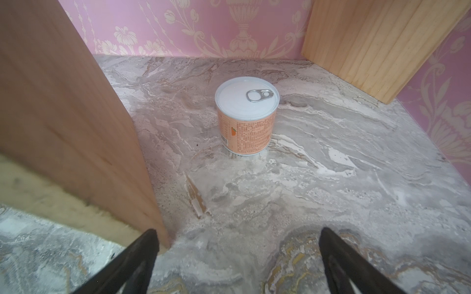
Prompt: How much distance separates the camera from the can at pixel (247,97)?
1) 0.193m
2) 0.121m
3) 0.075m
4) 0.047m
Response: 1

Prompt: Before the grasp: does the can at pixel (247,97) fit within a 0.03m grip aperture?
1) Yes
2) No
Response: 2

